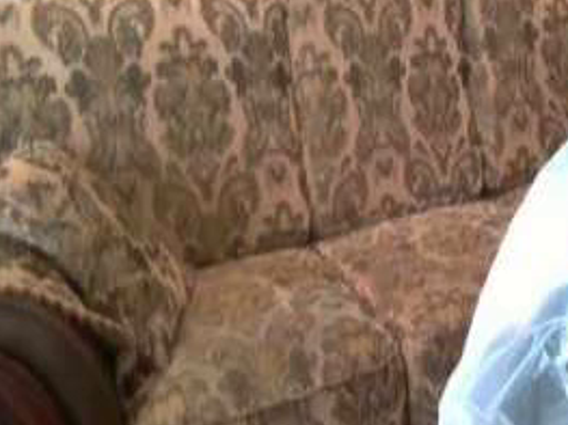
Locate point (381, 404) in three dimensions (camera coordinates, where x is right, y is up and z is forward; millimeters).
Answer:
(193, -287, 1392)

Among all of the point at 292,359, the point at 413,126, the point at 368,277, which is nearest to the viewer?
the point at 292,359

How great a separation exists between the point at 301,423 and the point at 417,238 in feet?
1.943

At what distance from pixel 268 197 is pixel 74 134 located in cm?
46.0

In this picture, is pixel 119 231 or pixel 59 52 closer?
pixel 119 231

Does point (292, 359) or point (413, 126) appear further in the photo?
point (413, 126)

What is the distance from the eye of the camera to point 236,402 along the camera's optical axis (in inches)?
52.50

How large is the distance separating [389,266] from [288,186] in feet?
1.185

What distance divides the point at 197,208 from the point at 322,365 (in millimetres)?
599

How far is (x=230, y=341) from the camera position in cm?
145.2

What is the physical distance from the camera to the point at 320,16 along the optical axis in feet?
6.442

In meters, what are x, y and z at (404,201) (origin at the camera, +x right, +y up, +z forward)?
(0.341, 0.026, 1.989)

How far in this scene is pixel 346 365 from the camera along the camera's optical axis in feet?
4.534

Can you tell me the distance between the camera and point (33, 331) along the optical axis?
127.2 cm

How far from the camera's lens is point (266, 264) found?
182.3 centimetres

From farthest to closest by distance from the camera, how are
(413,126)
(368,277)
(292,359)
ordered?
(413,126) > (368,277) > (292,359)

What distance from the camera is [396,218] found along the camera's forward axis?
1.972m

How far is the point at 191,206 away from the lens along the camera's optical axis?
185.1 centimetres

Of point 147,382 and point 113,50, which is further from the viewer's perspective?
point 113,50

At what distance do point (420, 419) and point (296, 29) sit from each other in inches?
35.25

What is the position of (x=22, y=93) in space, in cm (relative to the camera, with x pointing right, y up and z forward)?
(-56.7, 19.0, 176.9)

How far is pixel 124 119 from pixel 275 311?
0.551 meters

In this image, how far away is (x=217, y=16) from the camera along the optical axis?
1.888 metres
